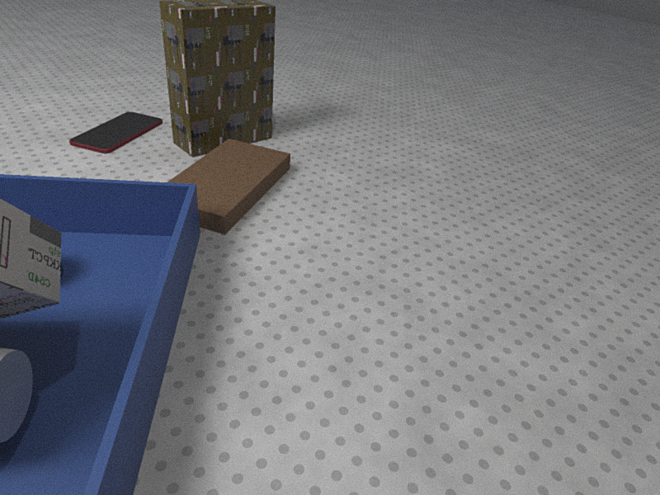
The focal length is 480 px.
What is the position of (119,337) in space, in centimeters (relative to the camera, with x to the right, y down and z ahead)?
(-20.2, 8.7, 45.6)

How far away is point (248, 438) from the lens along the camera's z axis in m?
0.388

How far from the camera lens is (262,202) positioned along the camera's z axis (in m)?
0.692

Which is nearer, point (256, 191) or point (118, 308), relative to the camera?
point (118, 308)

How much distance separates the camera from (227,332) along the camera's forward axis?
1.575 feet

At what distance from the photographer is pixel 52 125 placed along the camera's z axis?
2.732 ft

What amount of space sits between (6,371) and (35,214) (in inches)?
11.34

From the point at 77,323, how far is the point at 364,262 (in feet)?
1.060

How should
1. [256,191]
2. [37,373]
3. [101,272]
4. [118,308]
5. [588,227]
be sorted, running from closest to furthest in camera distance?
[37,373] < [118,308] < [101,272] < [256,191] < [588,227]

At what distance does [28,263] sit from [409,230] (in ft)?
1.521

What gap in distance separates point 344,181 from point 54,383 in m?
0.499

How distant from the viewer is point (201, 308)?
50.3 centimetres

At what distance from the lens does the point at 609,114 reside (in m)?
1.211

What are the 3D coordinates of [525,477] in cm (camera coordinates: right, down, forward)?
(15.8, 18.6, 38.4)

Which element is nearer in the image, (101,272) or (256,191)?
(101,272)

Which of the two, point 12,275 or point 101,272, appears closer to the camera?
point 12,275

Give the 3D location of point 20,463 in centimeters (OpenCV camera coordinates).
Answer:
(-22.8, 15.9, 35.1)

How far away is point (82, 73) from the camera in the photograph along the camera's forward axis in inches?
42.23

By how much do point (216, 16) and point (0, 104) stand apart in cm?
49.3

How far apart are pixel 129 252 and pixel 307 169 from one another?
13.08 inches

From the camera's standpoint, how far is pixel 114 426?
11.96 inches

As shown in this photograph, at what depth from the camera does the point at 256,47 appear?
0.764 meters

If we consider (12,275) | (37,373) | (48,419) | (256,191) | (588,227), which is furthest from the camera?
(588,227)
